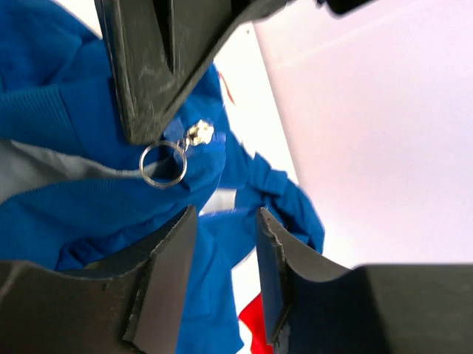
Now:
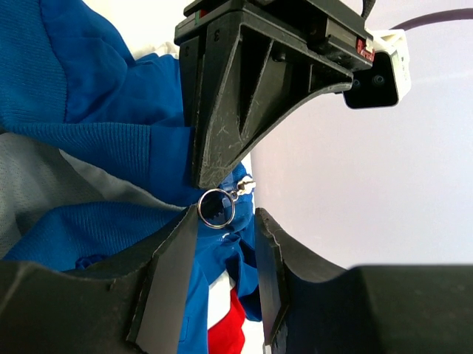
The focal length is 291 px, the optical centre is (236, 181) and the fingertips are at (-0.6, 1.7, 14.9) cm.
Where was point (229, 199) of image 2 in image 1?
[179, 153]
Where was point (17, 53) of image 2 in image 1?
out of view
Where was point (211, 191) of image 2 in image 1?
[156, 146]
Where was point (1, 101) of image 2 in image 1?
out of view
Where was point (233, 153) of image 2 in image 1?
[166, 97]
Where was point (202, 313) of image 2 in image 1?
[226, 287]
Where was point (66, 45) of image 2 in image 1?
out of view
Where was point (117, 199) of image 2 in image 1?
[79, 177]
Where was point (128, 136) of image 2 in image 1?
[38, 102]
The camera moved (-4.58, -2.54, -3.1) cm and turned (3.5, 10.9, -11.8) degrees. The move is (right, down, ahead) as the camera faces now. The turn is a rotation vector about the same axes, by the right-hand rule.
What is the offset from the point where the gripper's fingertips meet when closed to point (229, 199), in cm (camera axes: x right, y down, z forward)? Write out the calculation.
In image 1: (179, 153)
Lens distortion: small
Without the rotation = (179, 153) rotated by (-3.5, -10.9, 11.8) degrees = (125, 152)
Disparity in x = 125 - 229 = -104 px
Pixels from centre = 125 - 236 = -111 px
Depth = (focal length * move right - pixels from centre * move ahead) / disparity = (291 * (-4.58) - (-111) * (-3.1)) / (-104) = (-1332.78 - 344.1) / (-104) = -1676.88 / (-104) = 16.1 cm
Right of the camera = (x - centre x) * depth / focal length = (229 - 236) * 16.1 / 291 = -0.4 cm
Down from the camera = (y - centre y) * depth / focal length = (199 - 181) * 16.1 / 291 = 1.0 cm
Offset = (right, down, depth) - fingertips = (-0.4, 1.0, 16.1) - (-0.6, 1.7, 14.9) = (0.2, -0.7, 1.2) cm
Between the fingers? maybe
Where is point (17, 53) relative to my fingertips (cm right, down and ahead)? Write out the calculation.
In image 1: out of view, so can't triangulate
Estimated depth: about 14.2 cm
Right of the camera: about -10.9 cm
Down from the camera: about -6.4 cm
Offset = (right, down, depth) - fingertips = (-10.9, -6.4, 14.2) - (-0.6, 1.7, 14.9) = (-10.3, -8.1, -0.7) cm
Between the fingers? no
